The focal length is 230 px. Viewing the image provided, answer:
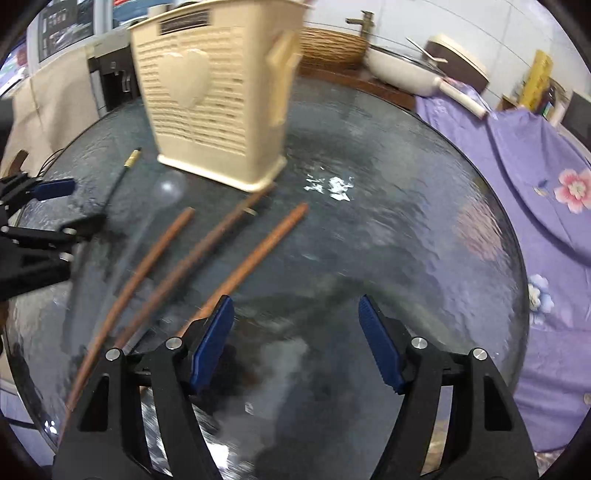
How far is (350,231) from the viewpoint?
0.18 meters

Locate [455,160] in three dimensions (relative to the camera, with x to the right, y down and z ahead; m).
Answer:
(0.281, -0.138, 0.309)

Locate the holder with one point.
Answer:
[214, 107]

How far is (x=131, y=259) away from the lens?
0.451ft

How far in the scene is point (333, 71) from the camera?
22.29 inches

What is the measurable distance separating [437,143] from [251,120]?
36.7 cm

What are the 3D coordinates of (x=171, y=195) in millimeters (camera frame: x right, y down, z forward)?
(-102, -36, 167)

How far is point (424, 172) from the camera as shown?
0.841 ft

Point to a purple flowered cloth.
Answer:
[536,207]

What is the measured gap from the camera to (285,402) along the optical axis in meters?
0.10

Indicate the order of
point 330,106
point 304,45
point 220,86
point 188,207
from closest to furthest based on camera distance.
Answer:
point 220,86 < point 188,207 < point 330,106 < point 304,45

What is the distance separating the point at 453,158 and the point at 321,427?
1.381ft

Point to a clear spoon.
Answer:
(168, 188)

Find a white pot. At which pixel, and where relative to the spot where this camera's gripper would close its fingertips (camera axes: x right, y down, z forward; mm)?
(399, 70), offset (311, -539, 360)

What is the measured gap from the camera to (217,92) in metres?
0.12

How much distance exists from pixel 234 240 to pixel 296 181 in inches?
3.31

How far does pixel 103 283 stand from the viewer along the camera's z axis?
121 millimetres

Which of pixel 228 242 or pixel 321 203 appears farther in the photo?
pixel 321 203

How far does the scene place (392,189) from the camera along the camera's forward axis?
220 mm

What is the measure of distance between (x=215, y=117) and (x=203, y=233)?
87 mm

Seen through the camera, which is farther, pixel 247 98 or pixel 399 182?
pixel 399 182
